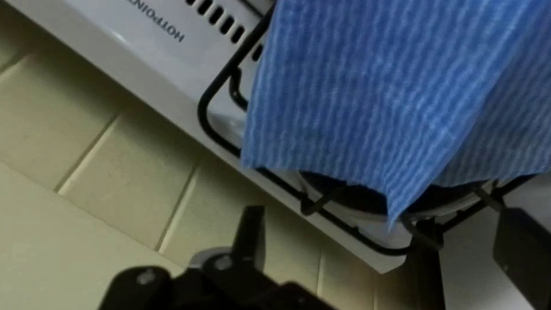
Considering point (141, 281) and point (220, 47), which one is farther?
point (220, 47)

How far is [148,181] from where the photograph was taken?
361mm

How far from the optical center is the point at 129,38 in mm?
310

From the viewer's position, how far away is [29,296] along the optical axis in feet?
0.850

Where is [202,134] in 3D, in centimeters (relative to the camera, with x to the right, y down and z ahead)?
(-5.7, -1.6, 34.1)

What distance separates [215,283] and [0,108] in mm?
276

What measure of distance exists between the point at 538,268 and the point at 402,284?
0.426 metres

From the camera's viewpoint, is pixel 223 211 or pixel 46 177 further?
pixel 223 211

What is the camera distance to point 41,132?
1.053 feet

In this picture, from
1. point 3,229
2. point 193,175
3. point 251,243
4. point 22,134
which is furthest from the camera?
point 193,175

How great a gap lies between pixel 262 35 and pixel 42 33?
20.2 centimetres

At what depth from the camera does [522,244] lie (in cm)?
13.5

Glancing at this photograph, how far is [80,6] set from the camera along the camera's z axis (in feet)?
0.978

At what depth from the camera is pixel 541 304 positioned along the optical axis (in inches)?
4.88

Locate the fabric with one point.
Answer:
[388, 78]

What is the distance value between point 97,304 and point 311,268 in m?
0.220

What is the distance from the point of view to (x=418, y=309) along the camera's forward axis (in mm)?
520

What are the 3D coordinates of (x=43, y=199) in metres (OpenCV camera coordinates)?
(-0.155, 0.030, 0.295)
